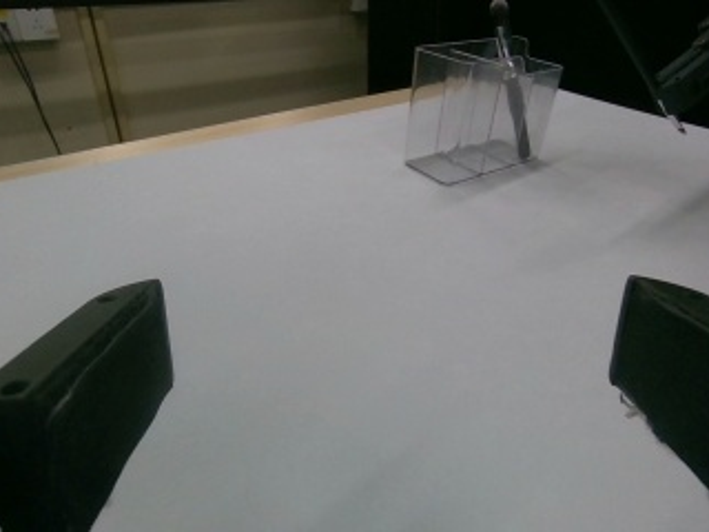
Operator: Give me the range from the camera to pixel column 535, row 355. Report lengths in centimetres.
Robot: Approx. 25.1 cm
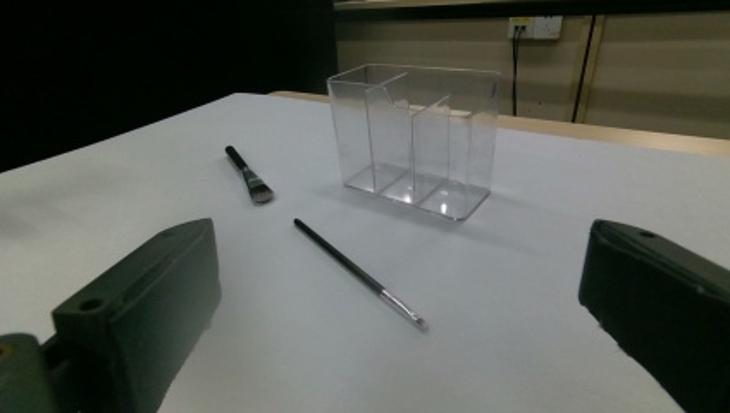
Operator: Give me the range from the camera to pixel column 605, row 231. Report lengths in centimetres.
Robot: Approx. 7.6 cm
